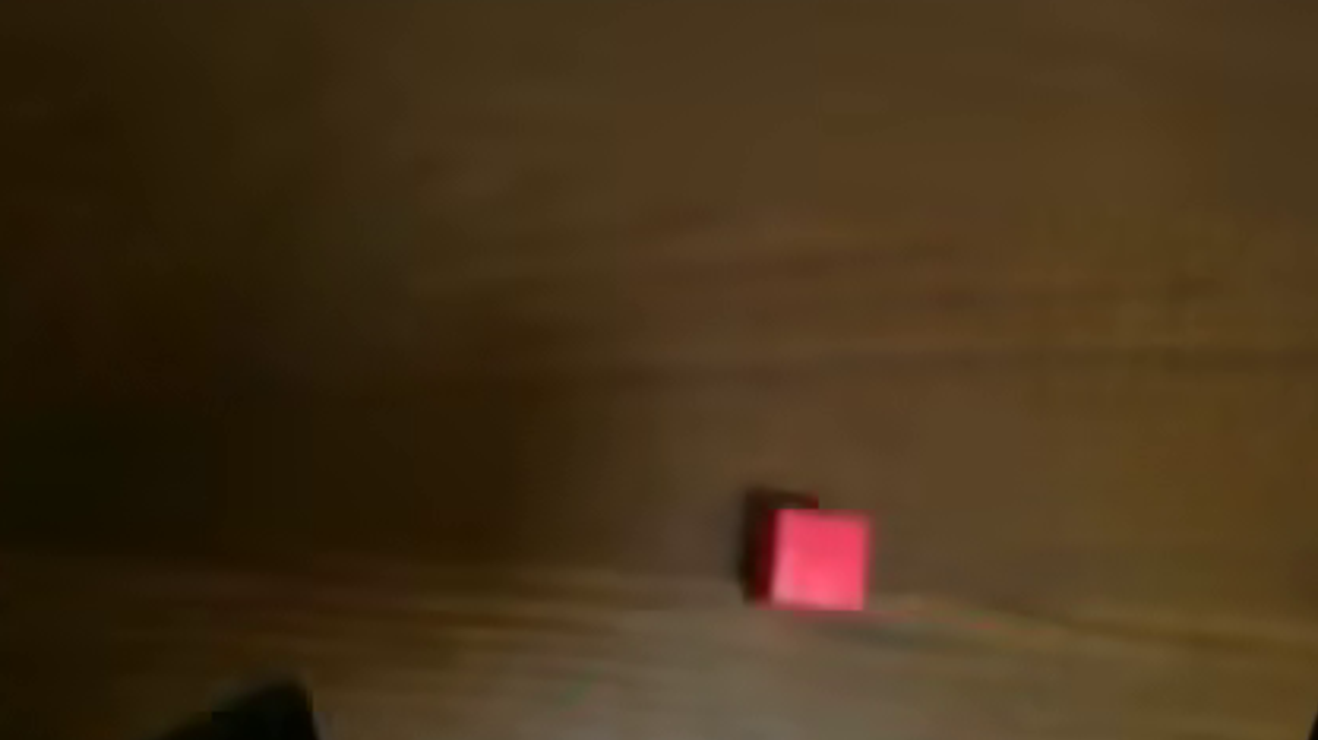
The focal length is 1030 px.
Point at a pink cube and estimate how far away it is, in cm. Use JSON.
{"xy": [813, 564], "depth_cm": 29.0}
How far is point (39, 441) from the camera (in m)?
0.266
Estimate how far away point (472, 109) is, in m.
0.333
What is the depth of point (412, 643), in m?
0.276
